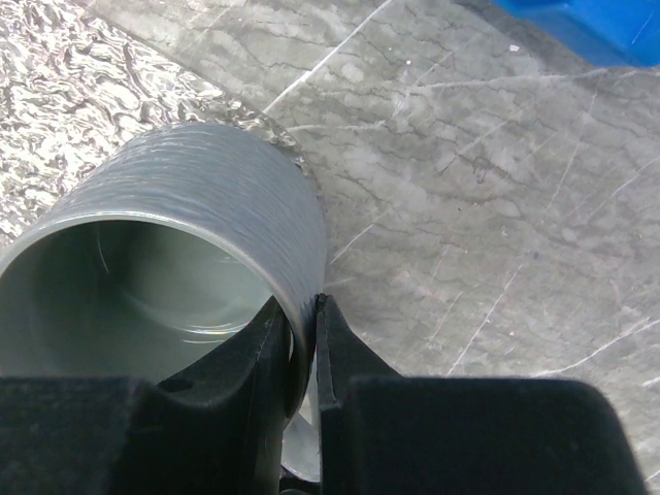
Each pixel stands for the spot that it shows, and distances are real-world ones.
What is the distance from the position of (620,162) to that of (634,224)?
37mm

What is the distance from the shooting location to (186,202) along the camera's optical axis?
11.2cm

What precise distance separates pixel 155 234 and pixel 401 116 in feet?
0.405

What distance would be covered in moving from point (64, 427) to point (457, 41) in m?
0.211

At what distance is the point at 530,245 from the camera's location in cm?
24.0

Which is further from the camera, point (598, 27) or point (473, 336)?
point (473, 336)

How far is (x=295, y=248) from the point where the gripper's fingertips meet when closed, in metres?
0.022

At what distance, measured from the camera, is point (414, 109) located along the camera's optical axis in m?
0.208

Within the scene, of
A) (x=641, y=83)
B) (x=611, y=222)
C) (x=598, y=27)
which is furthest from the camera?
(x=611, y=222)

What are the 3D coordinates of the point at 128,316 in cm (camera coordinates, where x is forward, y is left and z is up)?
(18.3, 8.4, -2.8)

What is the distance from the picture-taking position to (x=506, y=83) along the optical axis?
20.7 cm

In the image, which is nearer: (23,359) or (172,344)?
(23,359)

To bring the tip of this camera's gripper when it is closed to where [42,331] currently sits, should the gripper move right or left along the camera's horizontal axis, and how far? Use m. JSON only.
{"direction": "left", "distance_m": 0.082}

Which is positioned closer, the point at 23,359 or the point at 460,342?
the point at 23,359

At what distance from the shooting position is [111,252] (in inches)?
7.22

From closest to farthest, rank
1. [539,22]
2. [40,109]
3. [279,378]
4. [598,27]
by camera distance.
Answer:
[279,378] → [598,27] → [539,22] → [40,109]

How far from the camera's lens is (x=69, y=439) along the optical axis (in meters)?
0.030

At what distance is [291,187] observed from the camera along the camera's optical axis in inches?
6.58

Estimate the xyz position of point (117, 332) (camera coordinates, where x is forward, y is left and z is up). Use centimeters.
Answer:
(17.4, 8.4, -3.4)

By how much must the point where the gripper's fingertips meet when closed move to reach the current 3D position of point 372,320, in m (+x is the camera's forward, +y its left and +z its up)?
(0.099, -0.032, -0.022)

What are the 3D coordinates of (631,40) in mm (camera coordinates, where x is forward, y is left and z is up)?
(152, -102, 70)

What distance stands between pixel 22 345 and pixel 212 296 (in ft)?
0.264

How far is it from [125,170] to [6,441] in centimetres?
10.5

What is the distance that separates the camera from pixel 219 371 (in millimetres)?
81

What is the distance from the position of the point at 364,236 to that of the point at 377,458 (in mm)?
200

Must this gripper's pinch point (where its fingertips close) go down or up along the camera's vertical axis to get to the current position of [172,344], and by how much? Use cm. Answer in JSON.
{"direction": "down", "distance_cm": 2.3}

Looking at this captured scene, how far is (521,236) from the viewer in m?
0.237
